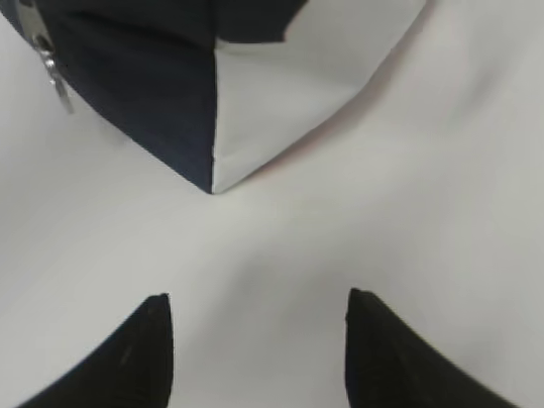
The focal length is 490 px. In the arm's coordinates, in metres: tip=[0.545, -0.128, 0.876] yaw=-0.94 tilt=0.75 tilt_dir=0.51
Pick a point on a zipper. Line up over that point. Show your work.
Zipper: pixel (35, 32)
Where the gripper would land: (230, 353)
Error right in the image ≈ -0.069 m
Error up in the image ≈ 0.096 m
Image right, in the arm's axes = (cos(yaw), sin(yaw)) = (cos(-0.94), sin(-0.94)) = (0.590, -0.808)
Image up, in the arm's axes = (-sin(yaw), cos(yaw)) = (0.808, 0.590)
Move = error right · image right + error up · image up = -0.069 · (0.590, -0.808) + 0.096 · (0.808, 0.590) = (0.037, 0.112) m
Goal = tip + move = (0.545, -0.128) + (0.037, 0.112) = (0.582, -0.016) m
Distance to move = √(0.037² + 0.112²) = 0.118 m
Lined up to begin with (within 0.02 m)? 0.118 ≥ 0.02, so no
